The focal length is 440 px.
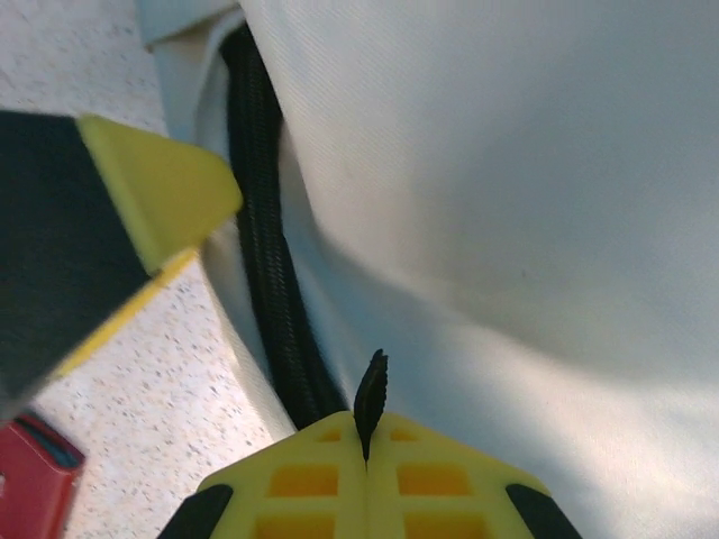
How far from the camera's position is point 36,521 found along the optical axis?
0.306 meters

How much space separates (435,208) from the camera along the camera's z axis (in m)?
0.175

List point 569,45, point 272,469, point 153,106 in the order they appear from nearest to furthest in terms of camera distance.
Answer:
point 272,469
point 569,45
point 153,106

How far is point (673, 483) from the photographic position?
0.547 ft

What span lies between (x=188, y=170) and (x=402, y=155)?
91 mm

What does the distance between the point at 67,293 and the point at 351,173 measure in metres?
0.119

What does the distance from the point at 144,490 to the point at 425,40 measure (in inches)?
12.02

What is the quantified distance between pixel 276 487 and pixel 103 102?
255 mm

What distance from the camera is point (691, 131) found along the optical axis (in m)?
0.147

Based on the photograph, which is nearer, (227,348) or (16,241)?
(16,241)

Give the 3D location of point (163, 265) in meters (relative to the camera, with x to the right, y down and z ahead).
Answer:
(-0.041, -0.002, 0.091)

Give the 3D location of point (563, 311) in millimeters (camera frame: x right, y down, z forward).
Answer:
(78, 14, 169)

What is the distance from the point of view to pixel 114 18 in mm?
233

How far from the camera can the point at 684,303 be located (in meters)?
0.154

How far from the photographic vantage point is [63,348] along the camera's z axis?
0.081 metres

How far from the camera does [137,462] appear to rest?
0.281 metres

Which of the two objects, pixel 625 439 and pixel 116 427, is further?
pixel 116 427
